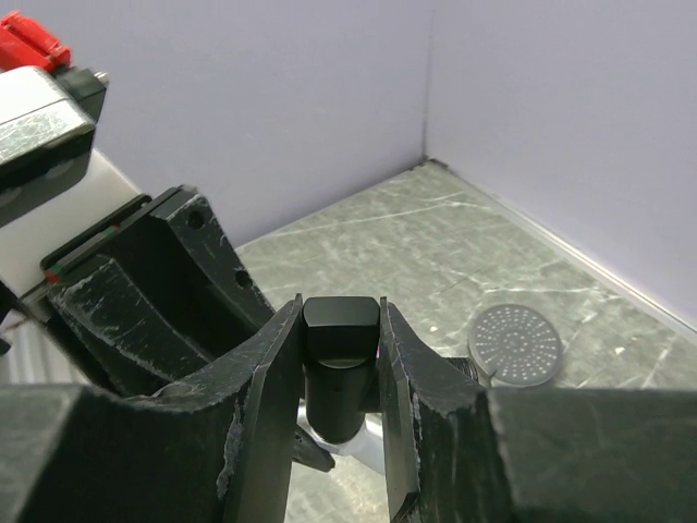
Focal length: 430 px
Input: Tell me which of pixel [124, 269] and pixel [543, 130] sits nearer to the lens. Answer in a sentence.
Output: Pixel [124, 269] is in front.
Input: Pixel [175, 22] is less than 70 cm from camera, true? (Y/N)
Output: Y
Input: i need the depth for pixel [440, 21]
(in centimetres) Tell me briefly.
Output: 74.6 cm, roughly.
Input: I need to know which is nearer the camera, pixel [307, 272] or pixel [320, 452]. Answer in a sentence.
Output: It looks like pixel [320, 452] is nearer.
Input: i need the depth for pixel [642, 308]
(in centimetres) Answer in a sentence.
Output: Pixel [642, 308] sits about 63.1 cm away.
